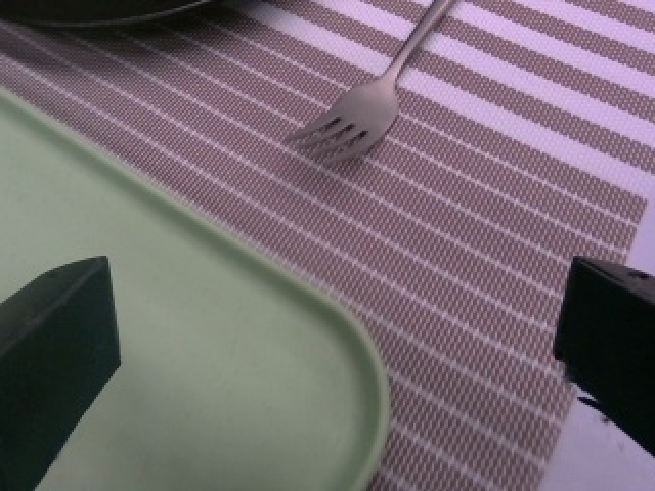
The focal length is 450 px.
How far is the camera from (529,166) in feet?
0.557

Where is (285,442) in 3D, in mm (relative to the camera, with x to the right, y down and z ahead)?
(-12, 58, 129)

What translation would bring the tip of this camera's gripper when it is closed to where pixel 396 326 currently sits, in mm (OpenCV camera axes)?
(22, 20, 33)

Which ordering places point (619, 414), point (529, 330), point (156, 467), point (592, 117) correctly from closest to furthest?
point (619, 414) → point (156, 467) → point (529, 330) → point (592, 117)

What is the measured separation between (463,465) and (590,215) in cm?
9.6

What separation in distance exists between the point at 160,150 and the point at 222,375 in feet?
0.295

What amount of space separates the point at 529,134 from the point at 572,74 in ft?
0.120

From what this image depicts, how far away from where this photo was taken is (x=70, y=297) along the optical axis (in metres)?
0.070

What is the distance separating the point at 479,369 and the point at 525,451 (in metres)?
0.025

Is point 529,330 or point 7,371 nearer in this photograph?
point 7,371

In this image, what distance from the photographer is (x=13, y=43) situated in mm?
188

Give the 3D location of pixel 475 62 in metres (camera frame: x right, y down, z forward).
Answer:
(0.061, -0.076, 0.188)

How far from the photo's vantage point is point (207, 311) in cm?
14.2

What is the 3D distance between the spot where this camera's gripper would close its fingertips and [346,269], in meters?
0.040

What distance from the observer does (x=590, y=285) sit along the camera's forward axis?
87 millimetres

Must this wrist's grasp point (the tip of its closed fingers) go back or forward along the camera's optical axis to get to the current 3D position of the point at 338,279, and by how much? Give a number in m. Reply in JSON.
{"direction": "forward", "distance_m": 0.038}

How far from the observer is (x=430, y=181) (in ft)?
0.547

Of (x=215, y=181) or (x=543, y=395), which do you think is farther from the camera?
(x=215, y=181)

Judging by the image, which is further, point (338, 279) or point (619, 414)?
point (338, 279)

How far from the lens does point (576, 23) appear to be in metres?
0.197

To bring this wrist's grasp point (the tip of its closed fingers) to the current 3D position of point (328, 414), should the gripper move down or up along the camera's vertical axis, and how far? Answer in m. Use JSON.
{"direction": "down", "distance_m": 0.044}

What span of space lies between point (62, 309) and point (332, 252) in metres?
0.098

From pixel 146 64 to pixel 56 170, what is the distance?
60 millimetres

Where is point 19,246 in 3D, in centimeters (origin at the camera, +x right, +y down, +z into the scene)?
(-10.9, 0.0, 14.9)

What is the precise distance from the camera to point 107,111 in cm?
17.5

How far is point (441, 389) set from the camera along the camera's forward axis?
0.139 meters

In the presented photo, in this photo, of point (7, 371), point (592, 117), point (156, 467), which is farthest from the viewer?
point (592, 117)
